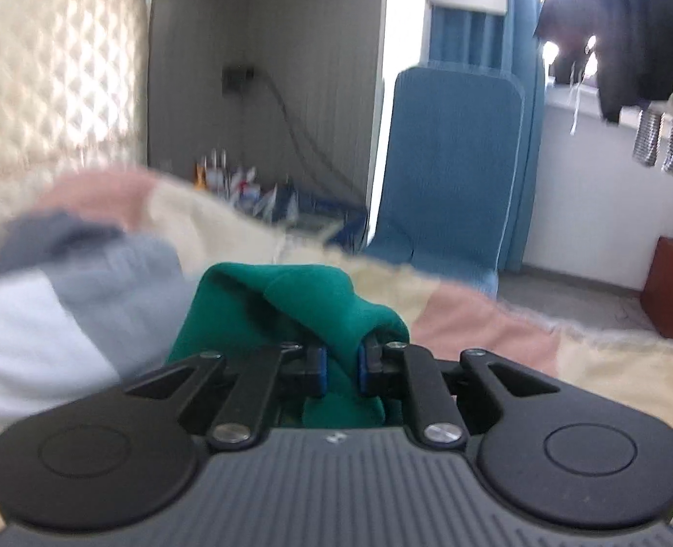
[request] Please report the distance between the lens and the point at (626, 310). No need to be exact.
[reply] 61 in
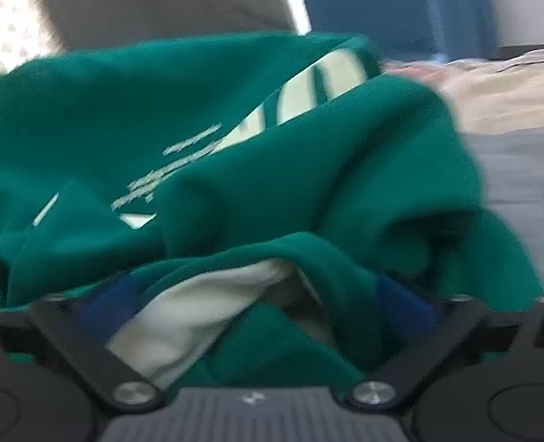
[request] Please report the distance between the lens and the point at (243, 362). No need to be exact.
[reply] 5 in
